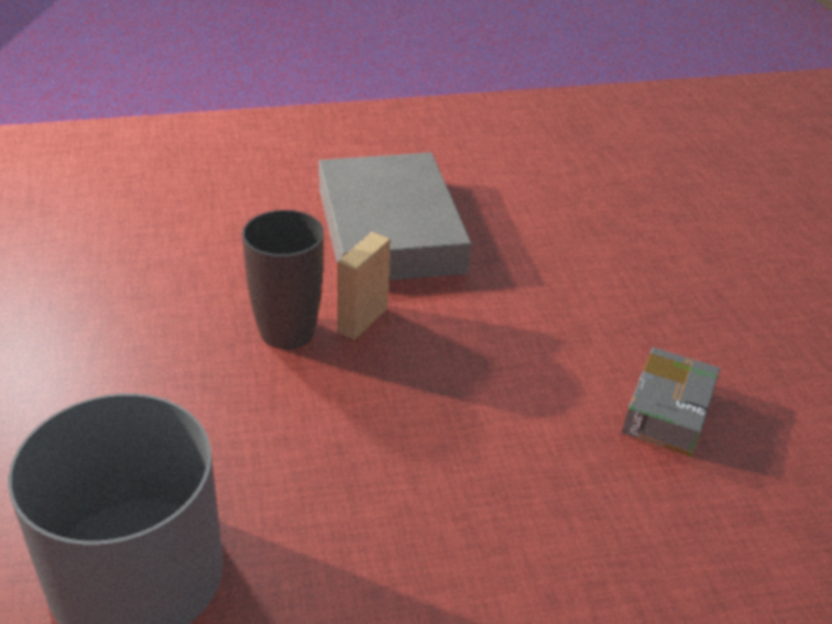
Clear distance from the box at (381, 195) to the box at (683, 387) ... 145mm
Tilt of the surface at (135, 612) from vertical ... 1 deg
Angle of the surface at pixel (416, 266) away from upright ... 0 deg
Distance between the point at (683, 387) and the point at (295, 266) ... 242mm
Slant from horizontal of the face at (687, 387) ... 0 deg
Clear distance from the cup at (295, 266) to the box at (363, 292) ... 8mm
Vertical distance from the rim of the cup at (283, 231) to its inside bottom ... 76mm
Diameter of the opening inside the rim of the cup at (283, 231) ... 48mm
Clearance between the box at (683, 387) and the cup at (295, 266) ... 199mm
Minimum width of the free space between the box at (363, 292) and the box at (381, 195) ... 21mm
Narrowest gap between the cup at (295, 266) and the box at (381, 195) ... 40mm
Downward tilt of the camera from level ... 39 deg
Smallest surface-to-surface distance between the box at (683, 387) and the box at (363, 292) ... 173mm
